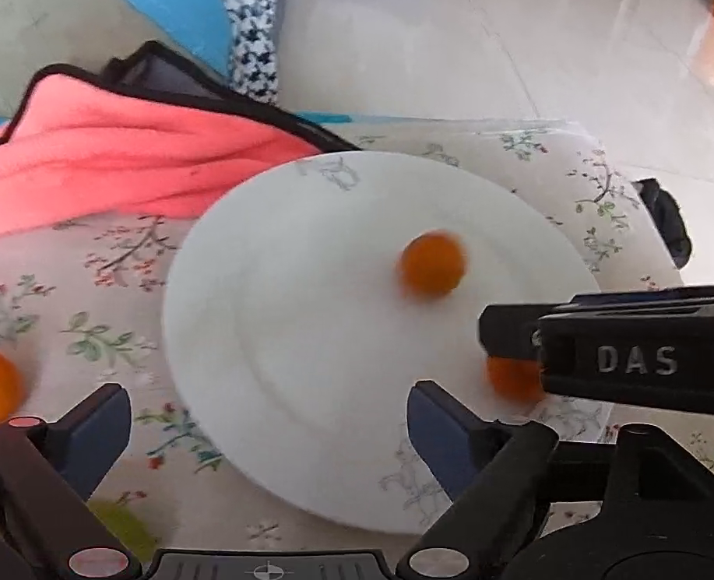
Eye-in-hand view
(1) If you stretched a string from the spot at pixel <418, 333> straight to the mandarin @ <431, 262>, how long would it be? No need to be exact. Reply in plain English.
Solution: Just about 3 centimetres.
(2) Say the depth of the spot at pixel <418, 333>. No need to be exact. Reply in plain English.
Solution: Roughly 26 centimetres.
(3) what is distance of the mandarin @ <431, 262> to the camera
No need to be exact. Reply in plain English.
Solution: Its depth is about 26 centimetres.
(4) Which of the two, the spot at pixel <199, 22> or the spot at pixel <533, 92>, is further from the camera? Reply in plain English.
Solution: the spot at pixel <533, 92>
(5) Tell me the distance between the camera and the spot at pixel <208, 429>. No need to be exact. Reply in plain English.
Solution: Close to 20 centimetres.
